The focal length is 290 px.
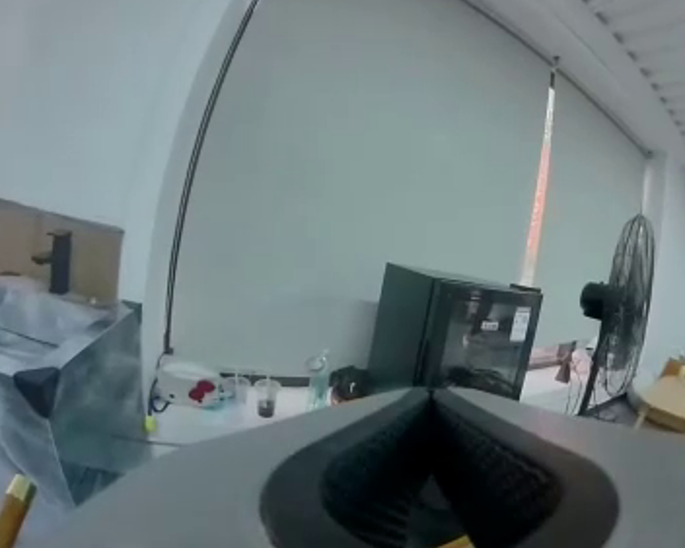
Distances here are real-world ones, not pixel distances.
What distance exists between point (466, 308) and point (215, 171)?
3.311ft

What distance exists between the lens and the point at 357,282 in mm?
1303

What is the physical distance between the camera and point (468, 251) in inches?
56.07

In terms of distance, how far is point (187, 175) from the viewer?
1.071 meters

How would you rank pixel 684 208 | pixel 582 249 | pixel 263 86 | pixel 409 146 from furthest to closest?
1. pixel 684 208
2. pixel 582 249
3. pixel 409 146
4. pixel 263 86

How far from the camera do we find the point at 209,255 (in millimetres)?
1144

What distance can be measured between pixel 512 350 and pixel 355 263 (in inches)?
29.09

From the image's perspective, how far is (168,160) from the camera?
2.819 ft

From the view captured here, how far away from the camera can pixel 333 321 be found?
1.307 metres

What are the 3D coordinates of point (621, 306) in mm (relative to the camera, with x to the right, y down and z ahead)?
(1135, 168, 869)

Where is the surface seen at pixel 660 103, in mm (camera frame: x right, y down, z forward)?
(2857, -1601, 1417)

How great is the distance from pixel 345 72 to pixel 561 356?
241.0 centimetres

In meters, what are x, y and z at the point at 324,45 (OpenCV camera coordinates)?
(-0.134, -0.970, 1.085)

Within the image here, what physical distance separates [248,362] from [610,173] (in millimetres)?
2890

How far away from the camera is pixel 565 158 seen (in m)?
1.525

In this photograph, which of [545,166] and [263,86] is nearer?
[263,86]

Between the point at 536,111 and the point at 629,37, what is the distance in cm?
115.1

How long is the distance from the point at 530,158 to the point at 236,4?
1.692 metres

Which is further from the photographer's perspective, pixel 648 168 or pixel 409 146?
pixel 648 168

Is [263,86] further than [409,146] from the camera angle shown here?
No

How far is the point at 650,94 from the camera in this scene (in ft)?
4.478

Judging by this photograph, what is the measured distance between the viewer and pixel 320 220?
1.220 metres

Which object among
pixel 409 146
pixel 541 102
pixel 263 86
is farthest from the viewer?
pixel 541 102
